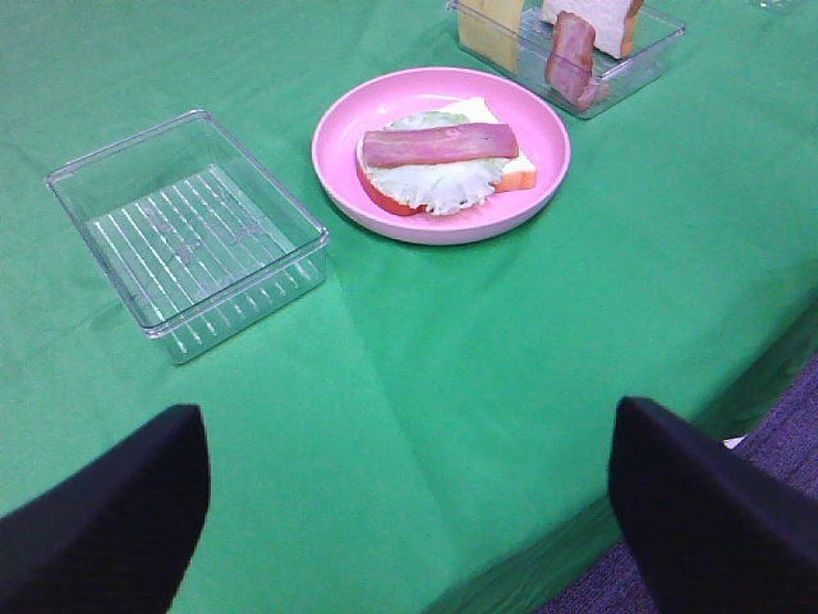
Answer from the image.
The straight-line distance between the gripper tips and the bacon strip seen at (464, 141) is 42 cm.
